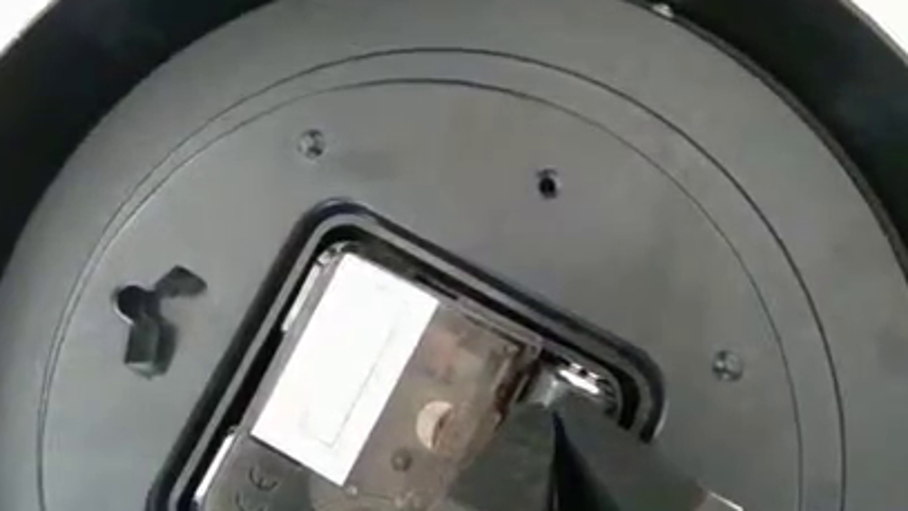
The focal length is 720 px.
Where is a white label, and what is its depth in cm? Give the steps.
Pixel: (375, 309)
Opposite edges: (294, 459), (391, 275)
Apparent size = √((391 − 294)² + (459 − 275)²) = 208 px
True size ≈ 3.5 cm
Distance from the camera = focal length × true size / apparent size = 720 × 3.5 / 208 = 12.1 cm
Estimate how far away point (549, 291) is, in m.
0.124
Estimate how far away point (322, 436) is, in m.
0.120
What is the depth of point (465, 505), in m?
0.071
